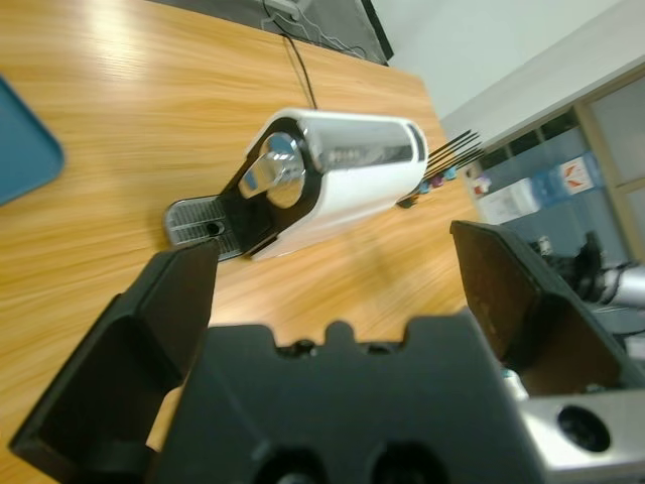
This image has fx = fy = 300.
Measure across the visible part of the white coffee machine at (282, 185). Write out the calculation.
Actual size: about 31.5 cm
Opposite edges: (171, 242), (410, 121)
Size in the image = sqrt((410 - 171)^2 + (242 - 121)^2) = 268 px
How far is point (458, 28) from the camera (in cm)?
215.5
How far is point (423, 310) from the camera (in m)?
0.665
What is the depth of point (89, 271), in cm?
30.4
